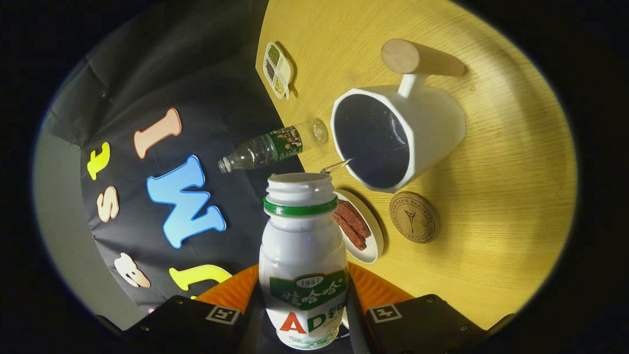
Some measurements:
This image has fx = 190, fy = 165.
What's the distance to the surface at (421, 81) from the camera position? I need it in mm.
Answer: 80 millimetres
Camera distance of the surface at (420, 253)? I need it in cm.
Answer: 25.9 centimetres
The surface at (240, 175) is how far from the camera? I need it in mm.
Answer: 663 millimetres
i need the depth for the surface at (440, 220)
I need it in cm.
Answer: 20.2 centimetres
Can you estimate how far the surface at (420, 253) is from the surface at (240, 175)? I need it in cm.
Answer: 63.2 centimetres
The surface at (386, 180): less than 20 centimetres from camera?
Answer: yes
